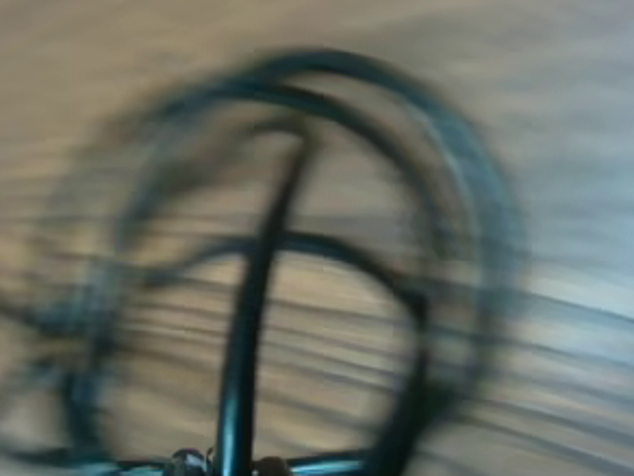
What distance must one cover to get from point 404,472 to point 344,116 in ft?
0.257

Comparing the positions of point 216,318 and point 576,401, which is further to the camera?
point 216,318

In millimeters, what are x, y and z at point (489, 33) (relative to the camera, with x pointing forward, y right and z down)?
(144, 34, -41)

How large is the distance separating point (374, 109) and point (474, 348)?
55 mm

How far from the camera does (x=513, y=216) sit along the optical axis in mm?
140

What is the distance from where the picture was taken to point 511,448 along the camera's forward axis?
0.455ft

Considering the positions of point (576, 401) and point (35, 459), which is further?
point (35, 459)

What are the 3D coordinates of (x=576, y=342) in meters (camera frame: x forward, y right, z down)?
(0.133, 0.047, 0.019)

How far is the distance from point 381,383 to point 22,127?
153 mm

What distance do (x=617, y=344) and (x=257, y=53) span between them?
10.5 cm

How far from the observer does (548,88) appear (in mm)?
137

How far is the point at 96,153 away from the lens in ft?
0.684

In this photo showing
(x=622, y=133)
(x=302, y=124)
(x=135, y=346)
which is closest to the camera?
(x=622, y=133)

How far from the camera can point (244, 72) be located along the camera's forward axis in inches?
7.02

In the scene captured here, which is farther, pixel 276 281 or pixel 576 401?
pixel 276 281

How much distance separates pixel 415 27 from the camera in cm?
15.3

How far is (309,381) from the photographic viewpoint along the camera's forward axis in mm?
164

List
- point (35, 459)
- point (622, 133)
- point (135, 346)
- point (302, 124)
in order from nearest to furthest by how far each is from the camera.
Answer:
point (622, 133) < point (302, 124) < point (135, 346) < point (35, 459)

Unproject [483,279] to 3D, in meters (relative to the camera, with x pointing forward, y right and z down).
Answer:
(0.143, 0.032, 0.008)

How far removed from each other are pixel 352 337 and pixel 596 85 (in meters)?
0.070

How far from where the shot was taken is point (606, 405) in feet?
0.425

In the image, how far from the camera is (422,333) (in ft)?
0.489

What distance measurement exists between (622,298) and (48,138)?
0.174 m
